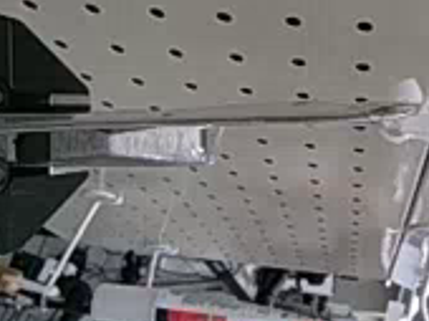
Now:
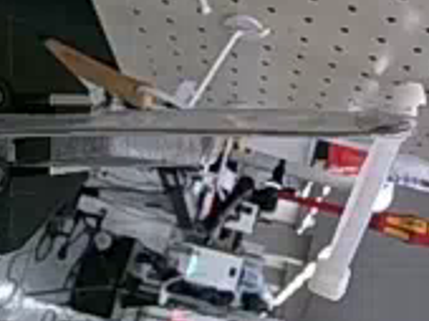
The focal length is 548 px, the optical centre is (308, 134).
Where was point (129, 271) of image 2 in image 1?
out of view
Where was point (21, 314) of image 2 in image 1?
out of view
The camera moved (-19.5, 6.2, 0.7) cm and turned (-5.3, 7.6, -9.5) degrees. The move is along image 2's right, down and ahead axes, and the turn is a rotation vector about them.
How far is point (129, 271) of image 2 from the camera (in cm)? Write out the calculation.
Match in image 1: out of view, so can't triangulate
Estimated depth ≈ 374.7 cm
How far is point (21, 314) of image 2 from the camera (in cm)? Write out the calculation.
Match in image 1: out of view, so can't triangulate
Estimated depth ≈ 292.1 cm
